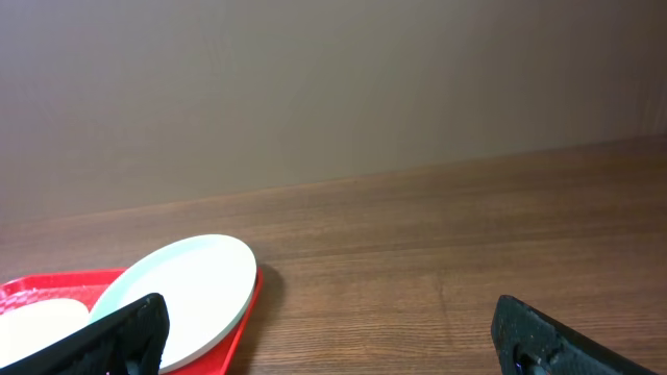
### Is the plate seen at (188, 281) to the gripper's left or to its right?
Left

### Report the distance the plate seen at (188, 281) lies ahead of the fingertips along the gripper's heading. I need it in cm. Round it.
25 cm

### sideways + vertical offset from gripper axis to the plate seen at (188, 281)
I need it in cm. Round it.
Left: 17 cm, then down: 20 cm

